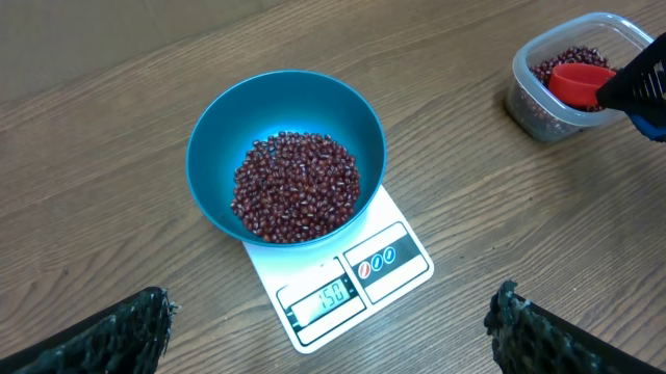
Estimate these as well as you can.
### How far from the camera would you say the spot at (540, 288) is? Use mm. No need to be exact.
about 335 mm

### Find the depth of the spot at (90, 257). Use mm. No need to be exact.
about 350 mm

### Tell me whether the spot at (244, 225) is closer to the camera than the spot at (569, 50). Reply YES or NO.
YES

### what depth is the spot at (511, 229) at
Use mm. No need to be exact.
about 360 mm

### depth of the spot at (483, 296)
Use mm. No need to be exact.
about 332 mm

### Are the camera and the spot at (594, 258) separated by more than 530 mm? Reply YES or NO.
NO

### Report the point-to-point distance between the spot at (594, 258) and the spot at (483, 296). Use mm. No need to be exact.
about 129 mm

